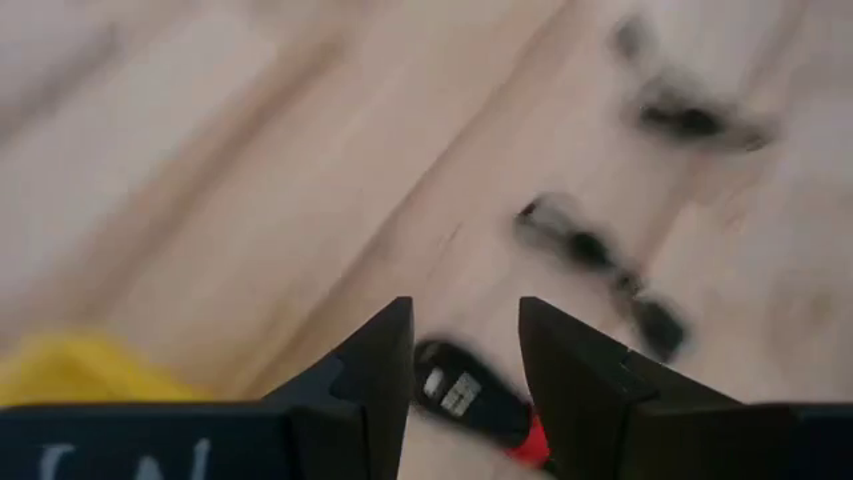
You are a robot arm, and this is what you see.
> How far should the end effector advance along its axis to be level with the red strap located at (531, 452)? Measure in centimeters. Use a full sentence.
Along where the gripper points, the separation between its tips and the red strap located at (531, 452) is 6.4 cm.
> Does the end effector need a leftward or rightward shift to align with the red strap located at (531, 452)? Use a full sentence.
Relative to the end effector, the red strap located at (531, 452) falls on the right.
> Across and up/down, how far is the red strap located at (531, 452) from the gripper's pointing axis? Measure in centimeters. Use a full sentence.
The alignment correction needed for the red strap located at (531, 452) in gripper coordinates is 3.8 cm to the right and 11.0 cm down.
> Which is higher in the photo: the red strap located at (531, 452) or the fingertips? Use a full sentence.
The fingertips are higher in the photo.
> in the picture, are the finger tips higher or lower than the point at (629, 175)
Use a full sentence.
In the picture, the finger tips appear lower than the point at (629, 175).
